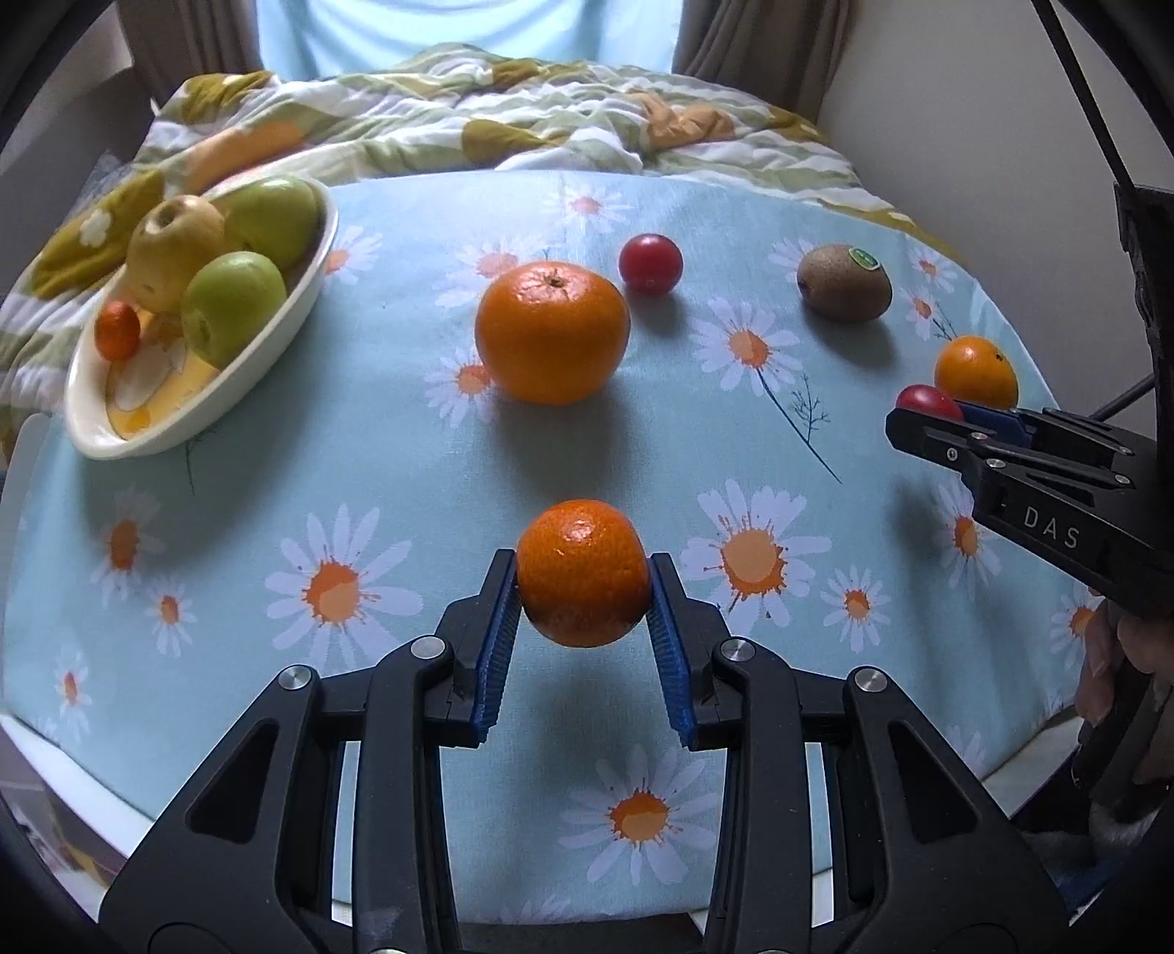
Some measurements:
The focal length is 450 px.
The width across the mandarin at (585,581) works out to 3.1 cm.
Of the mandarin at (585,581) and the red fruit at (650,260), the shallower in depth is the mandarin.
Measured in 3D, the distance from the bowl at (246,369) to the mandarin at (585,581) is 15.6 cm.
